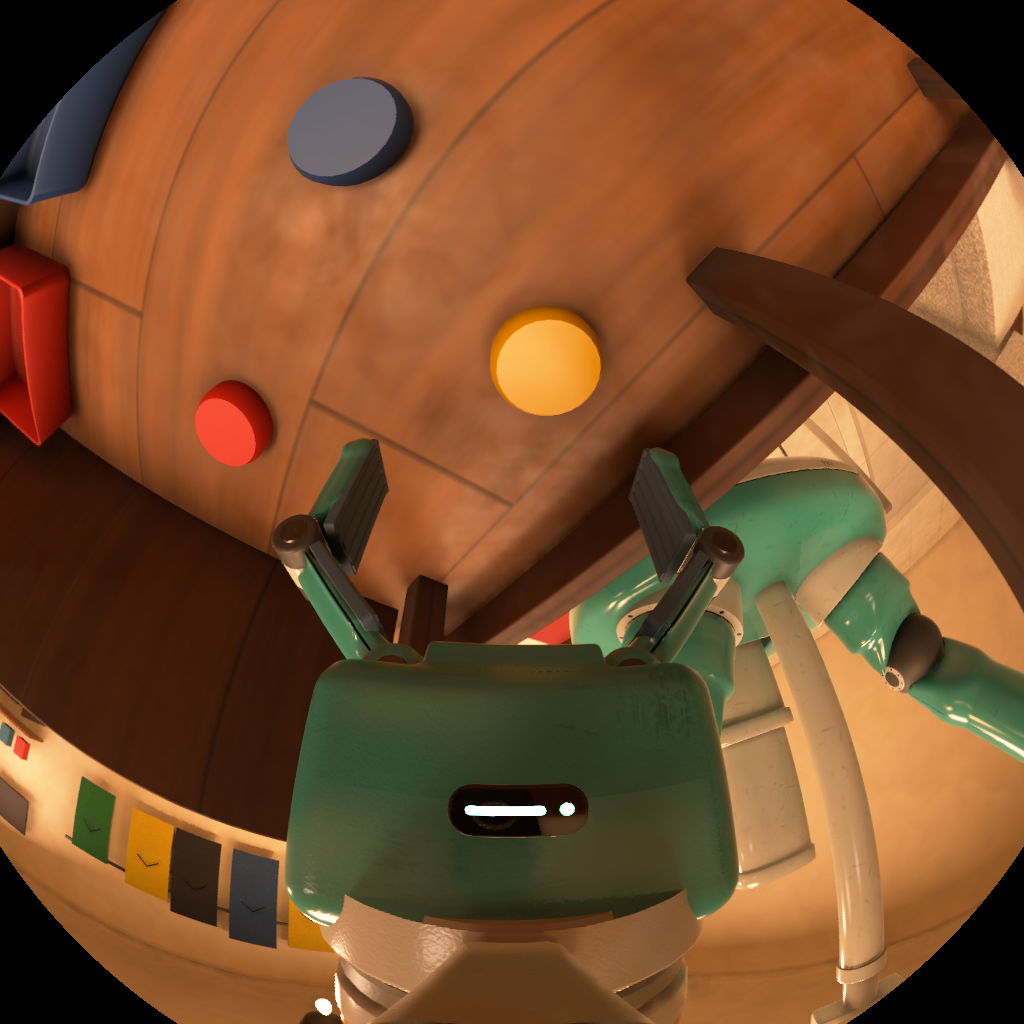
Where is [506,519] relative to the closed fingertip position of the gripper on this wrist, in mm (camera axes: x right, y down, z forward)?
(-3, 21, 90)

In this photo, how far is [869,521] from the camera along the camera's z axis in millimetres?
318

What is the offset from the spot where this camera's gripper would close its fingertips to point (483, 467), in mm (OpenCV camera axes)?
(-15, -7, 63)

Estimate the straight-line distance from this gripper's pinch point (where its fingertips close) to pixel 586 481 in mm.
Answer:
84

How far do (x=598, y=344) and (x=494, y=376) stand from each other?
0.046 meters

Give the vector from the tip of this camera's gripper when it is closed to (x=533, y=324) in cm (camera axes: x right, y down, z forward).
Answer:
(0.9, -5.7, -0.3)

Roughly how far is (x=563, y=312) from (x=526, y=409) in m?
0.046

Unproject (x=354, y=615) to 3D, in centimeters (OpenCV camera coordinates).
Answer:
(-3.5, 2.3, 7.5)

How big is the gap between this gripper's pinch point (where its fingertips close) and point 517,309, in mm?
70

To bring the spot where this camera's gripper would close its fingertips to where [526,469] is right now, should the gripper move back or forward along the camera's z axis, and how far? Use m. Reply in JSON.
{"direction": "forward", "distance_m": 0.065}

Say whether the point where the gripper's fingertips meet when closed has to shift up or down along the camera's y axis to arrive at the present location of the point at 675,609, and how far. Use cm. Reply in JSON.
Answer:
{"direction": "down", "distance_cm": 4.0}

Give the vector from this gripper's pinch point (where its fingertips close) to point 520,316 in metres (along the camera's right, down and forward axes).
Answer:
(0.004, -0.062, -0.001)

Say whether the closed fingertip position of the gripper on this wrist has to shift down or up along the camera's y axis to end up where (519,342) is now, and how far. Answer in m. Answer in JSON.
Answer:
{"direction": "up", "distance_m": 0.051}

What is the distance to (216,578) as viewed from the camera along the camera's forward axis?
20.4 centimetres

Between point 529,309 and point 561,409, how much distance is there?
4.6 cm

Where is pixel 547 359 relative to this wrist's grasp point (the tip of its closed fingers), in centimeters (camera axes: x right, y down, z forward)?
(1.5, -4.6, 0.7)

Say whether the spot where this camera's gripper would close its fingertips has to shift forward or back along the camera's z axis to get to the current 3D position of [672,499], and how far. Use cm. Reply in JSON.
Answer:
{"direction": "back", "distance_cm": 2.8}

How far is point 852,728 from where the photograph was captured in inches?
74.01

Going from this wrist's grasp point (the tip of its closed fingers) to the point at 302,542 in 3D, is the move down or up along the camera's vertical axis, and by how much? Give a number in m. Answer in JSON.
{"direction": "down", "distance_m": 0.025}

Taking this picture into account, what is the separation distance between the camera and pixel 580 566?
204mm
